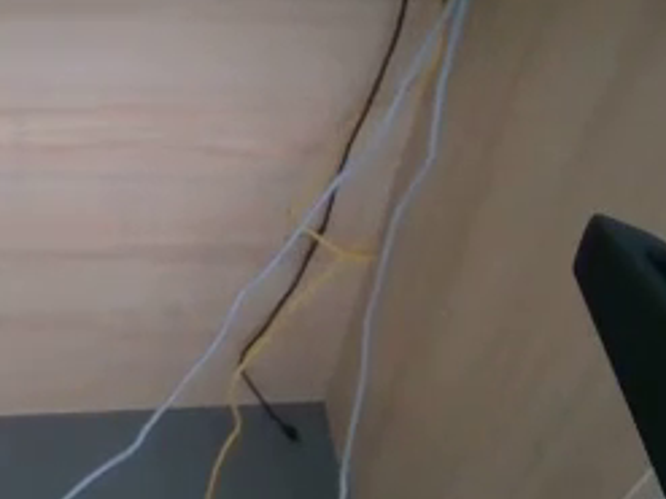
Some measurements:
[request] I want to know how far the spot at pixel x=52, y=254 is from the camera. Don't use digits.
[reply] ninety-seven centimetres
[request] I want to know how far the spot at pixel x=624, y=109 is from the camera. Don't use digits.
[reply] sixty-four centimetres
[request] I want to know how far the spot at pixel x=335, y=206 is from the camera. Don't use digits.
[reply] ninety-nine centimetres
